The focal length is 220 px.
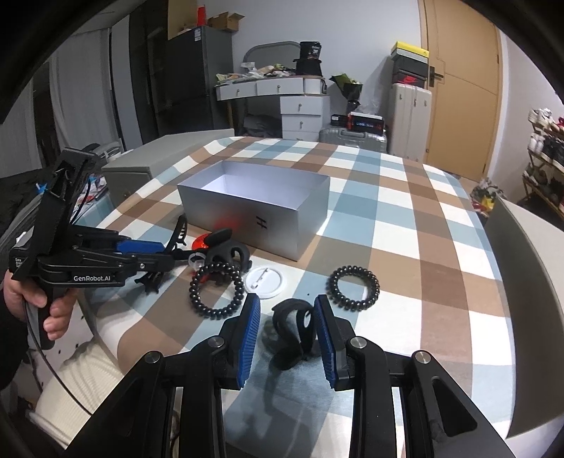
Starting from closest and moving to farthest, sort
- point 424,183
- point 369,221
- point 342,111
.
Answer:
point 369,221
point 424,183
point 342,111

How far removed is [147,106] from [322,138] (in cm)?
222.3

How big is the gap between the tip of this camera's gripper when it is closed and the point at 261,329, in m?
0.063

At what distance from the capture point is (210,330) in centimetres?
17.3

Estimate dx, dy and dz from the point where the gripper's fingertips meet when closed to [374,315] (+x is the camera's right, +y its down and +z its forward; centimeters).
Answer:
(7.8, 2.8, 5.1)

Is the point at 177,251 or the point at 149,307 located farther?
the point at 177,251

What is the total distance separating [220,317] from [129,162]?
23.96 inches

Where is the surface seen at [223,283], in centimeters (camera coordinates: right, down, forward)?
(-6.6, 4.0, 21.6)

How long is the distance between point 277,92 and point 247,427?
1852mm

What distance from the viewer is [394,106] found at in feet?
3.942

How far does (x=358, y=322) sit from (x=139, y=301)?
0.226 m

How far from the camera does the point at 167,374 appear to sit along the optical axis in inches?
2.41

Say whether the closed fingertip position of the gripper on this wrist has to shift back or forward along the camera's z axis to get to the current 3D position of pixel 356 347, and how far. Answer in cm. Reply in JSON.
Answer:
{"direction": "back", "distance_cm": 5.6}

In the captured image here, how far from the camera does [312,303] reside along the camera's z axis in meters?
0.194

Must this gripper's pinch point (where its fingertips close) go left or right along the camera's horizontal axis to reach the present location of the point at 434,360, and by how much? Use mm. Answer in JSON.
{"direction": "right", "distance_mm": 54}

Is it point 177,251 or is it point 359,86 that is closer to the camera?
point 177,251

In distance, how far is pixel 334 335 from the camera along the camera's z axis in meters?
0.082

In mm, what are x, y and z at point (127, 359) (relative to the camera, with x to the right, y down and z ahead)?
(-149, 107, 140)

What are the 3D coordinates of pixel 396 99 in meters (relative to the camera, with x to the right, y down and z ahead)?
(0.760, -1.012, 1.127)

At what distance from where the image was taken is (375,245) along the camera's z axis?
252 millimetres

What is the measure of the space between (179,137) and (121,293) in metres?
0.691

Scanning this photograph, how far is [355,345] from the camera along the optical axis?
0.245 feet

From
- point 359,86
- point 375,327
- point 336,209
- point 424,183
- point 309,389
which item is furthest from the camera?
point 359,86

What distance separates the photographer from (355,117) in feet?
3.917

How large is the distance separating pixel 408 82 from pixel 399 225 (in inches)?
63.02

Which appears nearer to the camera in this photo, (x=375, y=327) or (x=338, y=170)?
(x=375, y=327)

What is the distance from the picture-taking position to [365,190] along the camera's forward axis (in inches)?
14.41
